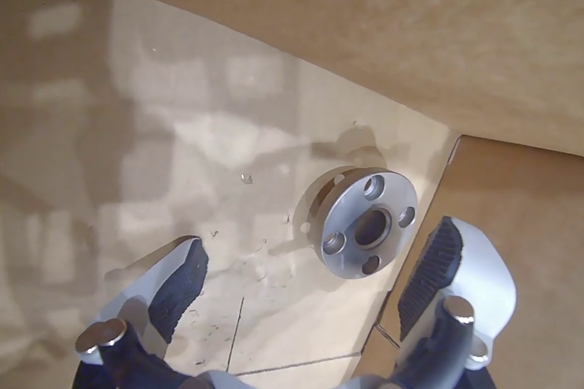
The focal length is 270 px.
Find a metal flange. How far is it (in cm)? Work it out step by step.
Location: (371, 231)
Edge pixels: (337, 275), (389, 171)
Span in the image = √((389 - 337)² + (275 - 171)²) = 116 px
Actual span ≈ 5.7 cm
Distance = focal length · actual span / span in the image = 270 · 5.7 / 116 = 13.3 cm
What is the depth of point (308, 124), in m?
0.122
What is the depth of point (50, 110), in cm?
8.3
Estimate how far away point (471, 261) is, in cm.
8.0
